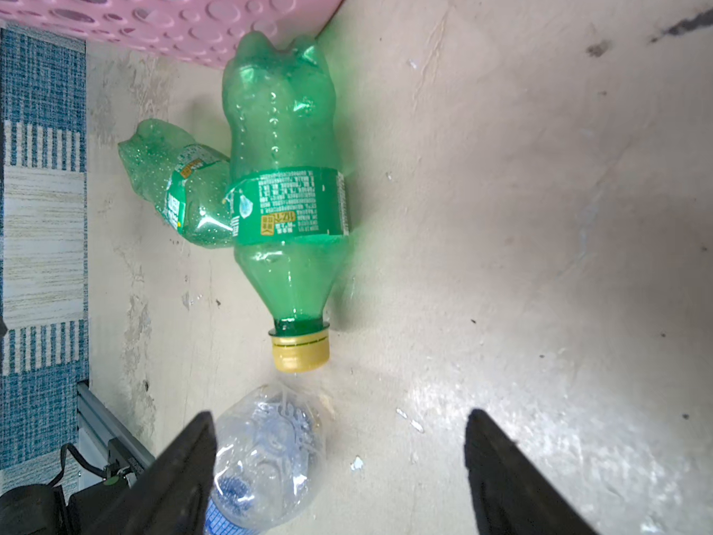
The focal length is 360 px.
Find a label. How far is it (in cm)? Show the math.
Location: (287, 203)
Edges: (233, 209), (345, 198)
Apparent size = √((345 − 233)² + (209 − 198)²) = 113 px
True size ≈ 5.6 cm
Distance from the camera = focal length × true size ÷ apparent size = 360 × 5.6 ÷ 113 = 17.8 cm
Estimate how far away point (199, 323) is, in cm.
33.7
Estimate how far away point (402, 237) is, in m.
0.185
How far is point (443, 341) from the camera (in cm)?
17.0
